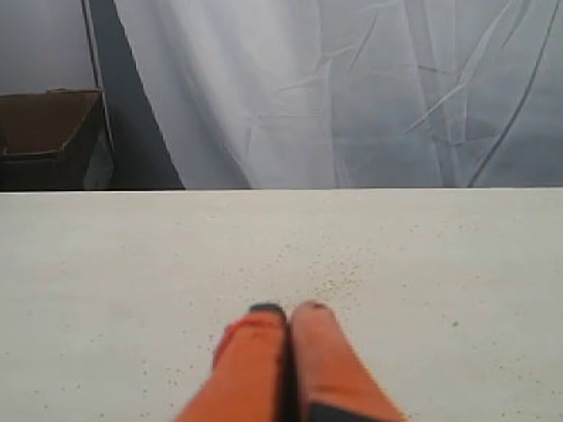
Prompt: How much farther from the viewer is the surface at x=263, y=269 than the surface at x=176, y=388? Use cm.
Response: 13.2 cm.

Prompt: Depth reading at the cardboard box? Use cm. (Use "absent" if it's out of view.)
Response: 119.7 cm.

